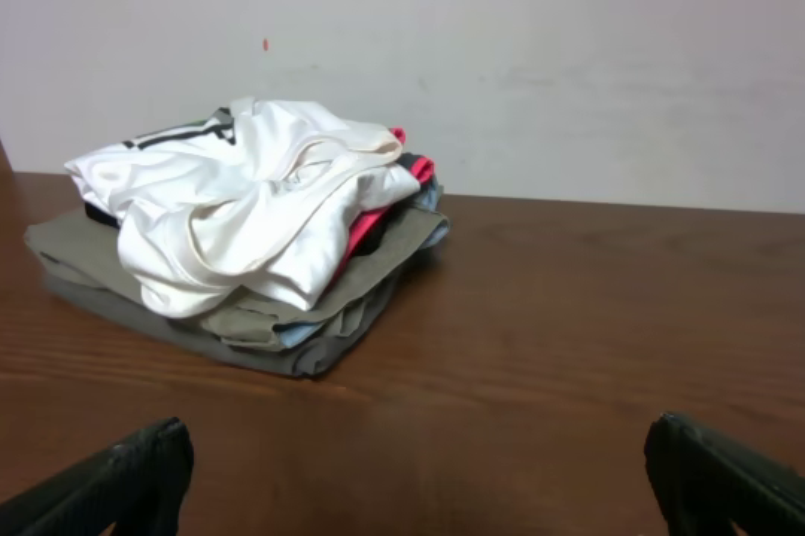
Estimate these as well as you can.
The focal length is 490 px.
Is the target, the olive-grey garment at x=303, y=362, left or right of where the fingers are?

The lateral correction needed for the olive-grey garment at x=303, y=362 is to the left.

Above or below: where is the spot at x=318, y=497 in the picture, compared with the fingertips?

The spot at x=318, y=497 appears below the fingertips in the picture.

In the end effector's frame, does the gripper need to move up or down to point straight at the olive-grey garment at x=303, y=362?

For pointing at the olive-grey garment at x=303, y=362, the required vertical shift in the gripper's own frame is down.

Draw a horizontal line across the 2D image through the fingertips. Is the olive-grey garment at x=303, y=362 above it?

Yes.

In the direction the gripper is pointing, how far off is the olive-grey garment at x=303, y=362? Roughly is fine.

The remaining forward travel before the fingers are even with the olive-grey garment at x=303, y=362 is 18 cm.

